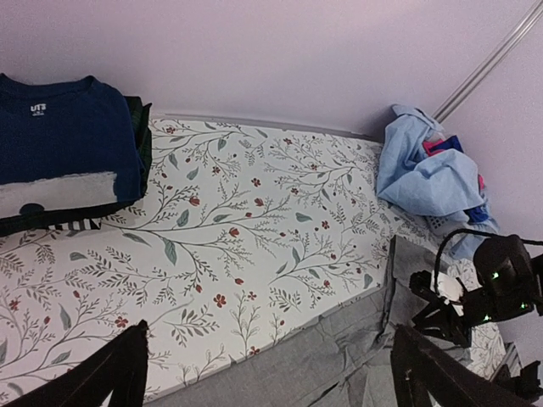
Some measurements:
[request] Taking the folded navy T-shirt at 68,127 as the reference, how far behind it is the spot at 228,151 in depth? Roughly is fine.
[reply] 215 mm
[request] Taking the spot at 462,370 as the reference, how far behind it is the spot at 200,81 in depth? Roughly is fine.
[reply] 412 mm
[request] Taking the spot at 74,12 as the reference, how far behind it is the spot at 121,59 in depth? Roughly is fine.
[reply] 98 mm
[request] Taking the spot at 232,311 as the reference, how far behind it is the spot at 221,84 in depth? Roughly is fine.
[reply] 140 mm
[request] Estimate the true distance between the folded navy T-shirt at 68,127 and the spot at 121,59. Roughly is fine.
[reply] 160 mm
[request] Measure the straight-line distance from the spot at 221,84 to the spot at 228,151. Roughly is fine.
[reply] 125 mm
